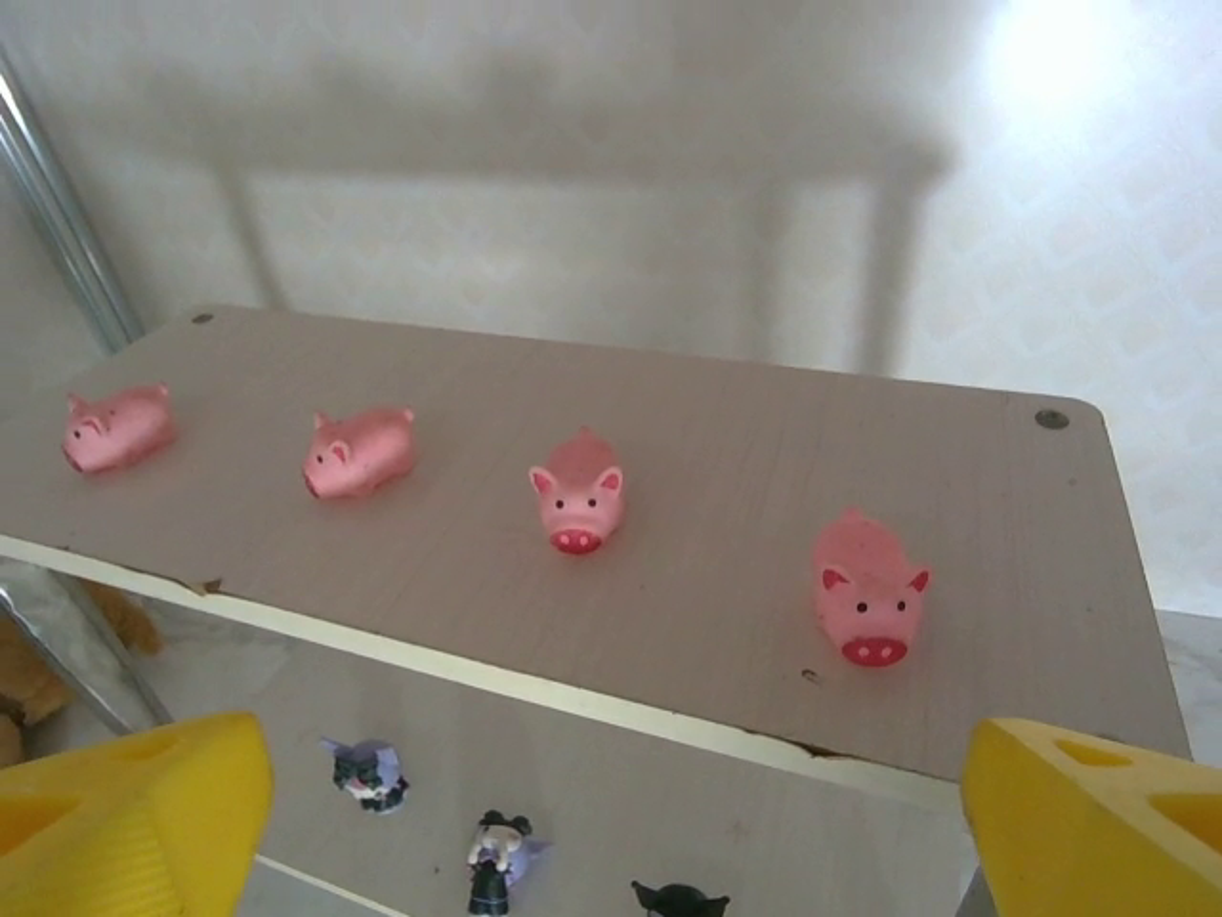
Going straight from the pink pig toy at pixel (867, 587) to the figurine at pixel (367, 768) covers 36.7 centimetres.
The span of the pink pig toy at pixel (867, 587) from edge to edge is 3.9 centimetres.
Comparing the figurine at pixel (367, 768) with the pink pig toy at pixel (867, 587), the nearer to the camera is the pink pig toy.
